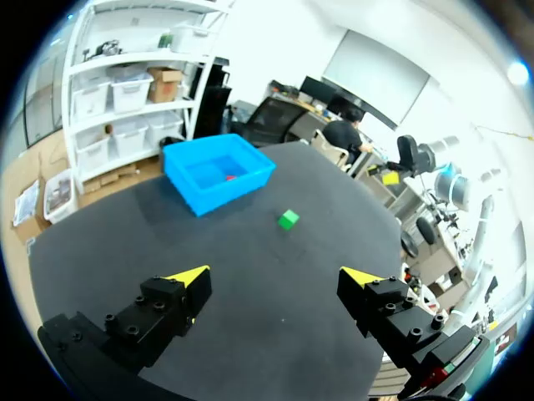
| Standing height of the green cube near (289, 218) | 0.028 meters. |
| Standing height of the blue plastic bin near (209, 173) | 0.069 meters. |
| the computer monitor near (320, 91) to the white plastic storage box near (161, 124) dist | 2.589 meters. |
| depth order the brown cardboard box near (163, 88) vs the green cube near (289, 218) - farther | The brown cardboard box. |
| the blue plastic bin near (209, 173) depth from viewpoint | 0.421 meters. |
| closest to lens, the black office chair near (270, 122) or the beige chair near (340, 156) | The black office chair. |
